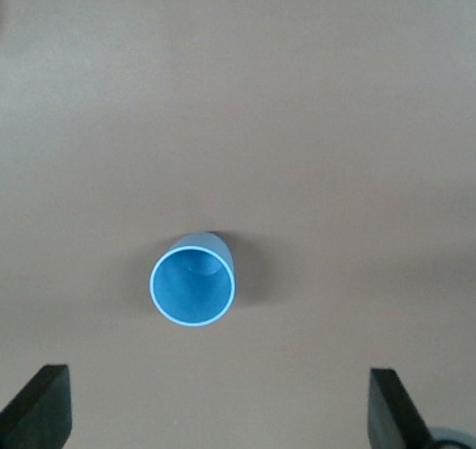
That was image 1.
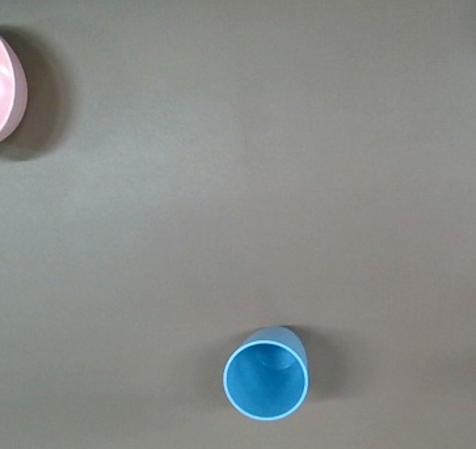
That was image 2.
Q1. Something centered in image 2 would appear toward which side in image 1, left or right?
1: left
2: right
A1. 1

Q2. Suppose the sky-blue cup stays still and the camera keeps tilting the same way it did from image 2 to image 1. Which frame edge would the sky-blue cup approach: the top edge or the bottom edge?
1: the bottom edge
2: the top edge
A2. 2

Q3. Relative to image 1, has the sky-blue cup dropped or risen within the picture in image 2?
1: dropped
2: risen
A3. 1

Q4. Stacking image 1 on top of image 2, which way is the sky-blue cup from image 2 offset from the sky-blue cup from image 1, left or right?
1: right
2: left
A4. 1

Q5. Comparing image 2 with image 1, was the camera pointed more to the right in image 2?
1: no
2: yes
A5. 1

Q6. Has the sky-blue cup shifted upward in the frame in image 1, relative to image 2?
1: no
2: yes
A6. 2

